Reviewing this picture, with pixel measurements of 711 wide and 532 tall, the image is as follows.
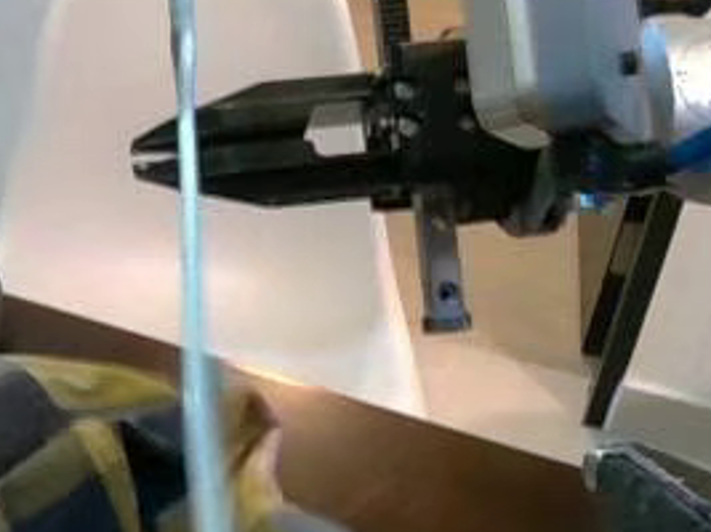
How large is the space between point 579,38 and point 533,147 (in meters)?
0.049

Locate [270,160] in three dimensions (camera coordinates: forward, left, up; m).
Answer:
(0.330, 0.026, 0.031)

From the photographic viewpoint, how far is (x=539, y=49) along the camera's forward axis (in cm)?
26.3

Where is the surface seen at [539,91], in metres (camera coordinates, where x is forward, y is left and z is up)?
(0.264, -0.041, 0.040)

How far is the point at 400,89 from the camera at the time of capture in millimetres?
320

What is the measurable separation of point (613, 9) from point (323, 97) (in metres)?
0.091

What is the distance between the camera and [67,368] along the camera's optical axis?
0.384 m

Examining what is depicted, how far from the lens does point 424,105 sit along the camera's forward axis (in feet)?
1.039

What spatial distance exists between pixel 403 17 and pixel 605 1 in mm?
84

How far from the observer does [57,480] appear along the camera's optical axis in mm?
337

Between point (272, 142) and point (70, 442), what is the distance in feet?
0.385

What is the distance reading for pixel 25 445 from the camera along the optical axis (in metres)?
0.343

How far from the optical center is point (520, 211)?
0.324 metres

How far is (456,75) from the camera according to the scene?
31.4 centimetres

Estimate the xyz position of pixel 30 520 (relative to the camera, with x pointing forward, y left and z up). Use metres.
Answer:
(0.321, 0.099, -0.077)

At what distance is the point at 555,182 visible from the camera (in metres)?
0.308
